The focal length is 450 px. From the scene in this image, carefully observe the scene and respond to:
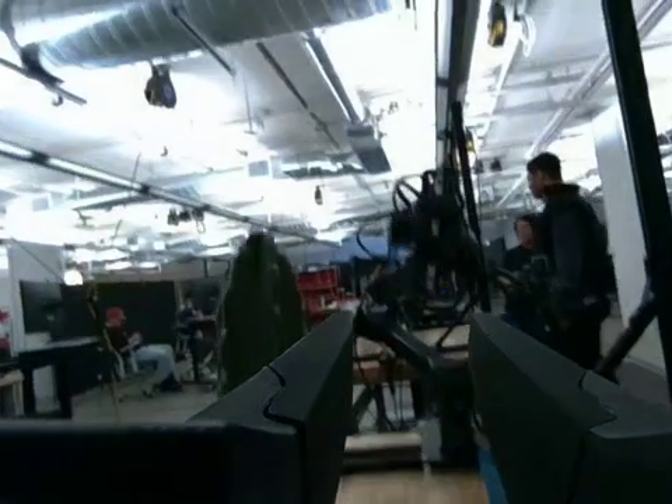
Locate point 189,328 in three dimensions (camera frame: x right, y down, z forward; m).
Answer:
(-1.643, 0.868, 5.308)

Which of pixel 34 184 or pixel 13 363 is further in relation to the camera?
pixel 34 184

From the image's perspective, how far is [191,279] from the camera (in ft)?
17.931

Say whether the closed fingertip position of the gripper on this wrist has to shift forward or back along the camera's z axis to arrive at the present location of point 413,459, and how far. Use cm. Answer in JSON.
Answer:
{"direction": "forward", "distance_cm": 64.0}

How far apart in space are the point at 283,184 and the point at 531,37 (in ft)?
10.058

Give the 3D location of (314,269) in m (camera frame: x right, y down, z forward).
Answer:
(-0.233, 0.201, 5.232)

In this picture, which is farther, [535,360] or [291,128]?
[291,128]

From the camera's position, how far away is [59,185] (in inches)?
197.70

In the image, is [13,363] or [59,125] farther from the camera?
[59,125]

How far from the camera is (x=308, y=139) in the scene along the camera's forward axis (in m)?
4.797

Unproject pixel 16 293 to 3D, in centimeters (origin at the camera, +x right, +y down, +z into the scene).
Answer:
(-285.1, 37.2, 431.1)

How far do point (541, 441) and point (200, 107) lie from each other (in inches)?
172.26

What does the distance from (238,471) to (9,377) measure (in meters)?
3.875

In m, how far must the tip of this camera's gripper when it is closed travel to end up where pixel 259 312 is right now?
0.229

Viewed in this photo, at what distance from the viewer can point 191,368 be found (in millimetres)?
5267

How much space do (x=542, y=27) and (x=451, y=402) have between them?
3360 mm

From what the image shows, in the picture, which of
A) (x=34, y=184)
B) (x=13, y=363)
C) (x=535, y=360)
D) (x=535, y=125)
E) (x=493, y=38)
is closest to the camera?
(x=535, y=360)

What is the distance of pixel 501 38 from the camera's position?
300.6 cm

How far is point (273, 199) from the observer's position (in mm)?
5403

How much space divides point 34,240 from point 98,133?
56.58 inches

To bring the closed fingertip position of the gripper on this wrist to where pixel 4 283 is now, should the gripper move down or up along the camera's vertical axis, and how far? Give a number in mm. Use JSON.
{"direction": "down", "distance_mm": 265}

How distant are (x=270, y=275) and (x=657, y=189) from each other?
0.644 m

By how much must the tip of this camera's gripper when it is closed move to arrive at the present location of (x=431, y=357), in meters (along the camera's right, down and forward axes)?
(0.139, 0.155, 0.631)

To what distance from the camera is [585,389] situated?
0.065 m

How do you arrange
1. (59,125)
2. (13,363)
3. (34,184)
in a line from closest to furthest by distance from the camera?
(13,363), (59,125), (34,184)

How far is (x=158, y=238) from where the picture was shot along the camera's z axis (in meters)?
5.387

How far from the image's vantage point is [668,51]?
338.8 centimetres
